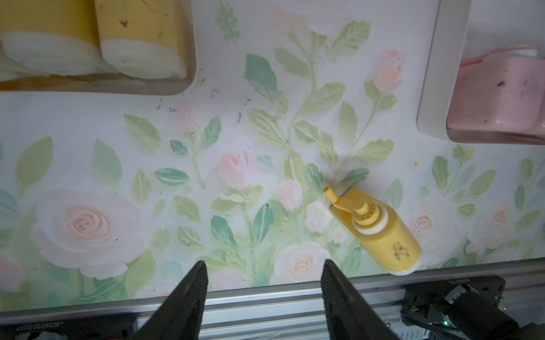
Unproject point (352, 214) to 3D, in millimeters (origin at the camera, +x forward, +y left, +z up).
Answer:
(207, -92, -50)

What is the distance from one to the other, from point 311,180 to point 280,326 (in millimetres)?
220

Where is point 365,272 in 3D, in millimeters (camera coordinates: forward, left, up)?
(298, -155, -157)

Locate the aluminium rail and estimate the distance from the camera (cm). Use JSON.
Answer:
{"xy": [265, 297], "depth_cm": 27.8}

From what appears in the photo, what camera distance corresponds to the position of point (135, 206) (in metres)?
0.22

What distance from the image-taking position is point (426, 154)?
0.896 ft

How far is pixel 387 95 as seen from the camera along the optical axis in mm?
246

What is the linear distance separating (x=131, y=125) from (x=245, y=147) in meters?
0.12

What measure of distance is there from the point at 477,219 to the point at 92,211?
1.814 feet

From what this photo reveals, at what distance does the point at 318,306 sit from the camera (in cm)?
29.7

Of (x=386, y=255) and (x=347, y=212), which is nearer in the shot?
(x=386, y=255)

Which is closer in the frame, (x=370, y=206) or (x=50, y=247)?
(x=370, y=206)

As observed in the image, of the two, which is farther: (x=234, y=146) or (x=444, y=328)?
(x=444, y=328)

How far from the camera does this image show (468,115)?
0.20 m

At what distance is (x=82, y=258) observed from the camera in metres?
0.22

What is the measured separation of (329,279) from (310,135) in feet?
0.58

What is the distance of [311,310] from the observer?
0.30 m

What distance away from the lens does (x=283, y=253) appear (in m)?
0.27
